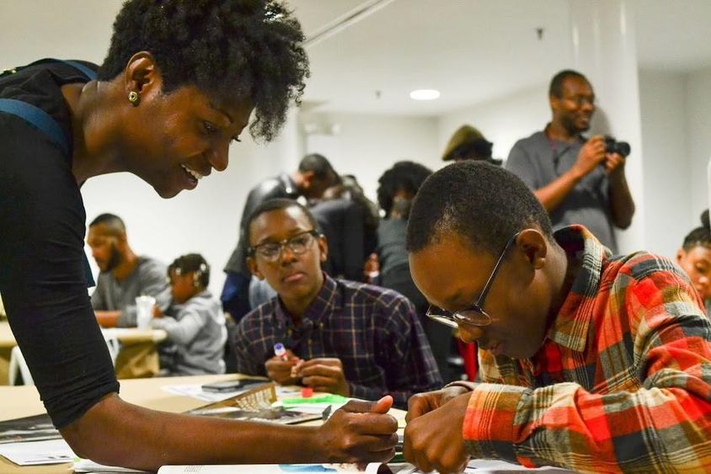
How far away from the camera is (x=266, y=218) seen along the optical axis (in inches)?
92.0

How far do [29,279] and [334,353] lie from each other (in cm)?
124

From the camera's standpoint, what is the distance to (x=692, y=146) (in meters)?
3.61

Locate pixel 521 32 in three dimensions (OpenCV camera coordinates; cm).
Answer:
(106, -131, 496)

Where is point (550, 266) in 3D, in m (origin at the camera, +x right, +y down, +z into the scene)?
(0.30, 0.05, 1.20)

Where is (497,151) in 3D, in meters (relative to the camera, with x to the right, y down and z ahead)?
(0.97, -0.58, 5.27)

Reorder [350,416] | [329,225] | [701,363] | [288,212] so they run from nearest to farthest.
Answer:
[701,363], [350,416], [288,212], [329,225]

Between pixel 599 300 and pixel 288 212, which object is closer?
pixel 599 300

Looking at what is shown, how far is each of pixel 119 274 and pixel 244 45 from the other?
3.45m

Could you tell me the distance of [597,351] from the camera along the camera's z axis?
3.88ft

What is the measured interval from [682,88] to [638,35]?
1.08 ft

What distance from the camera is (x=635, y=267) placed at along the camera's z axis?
115 cm

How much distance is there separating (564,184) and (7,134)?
207 centimetres

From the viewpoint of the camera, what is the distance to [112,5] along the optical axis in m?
4.02

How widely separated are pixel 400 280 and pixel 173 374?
1402 mm

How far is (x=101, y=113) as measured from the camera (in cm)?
120

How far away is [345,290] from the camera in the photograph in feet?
7.48

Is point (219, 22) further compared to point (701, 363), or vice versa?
point (219, 22)

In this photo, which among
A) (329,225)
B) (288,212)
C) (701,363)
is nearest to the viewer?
(701,363)

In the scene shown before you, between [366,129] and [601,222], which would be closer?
[601,222]

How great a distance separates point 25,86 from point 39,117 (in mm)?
81

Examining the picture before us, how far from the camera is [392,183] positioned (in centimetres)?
365

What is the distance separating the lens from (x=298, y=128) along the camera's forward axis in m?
7.46
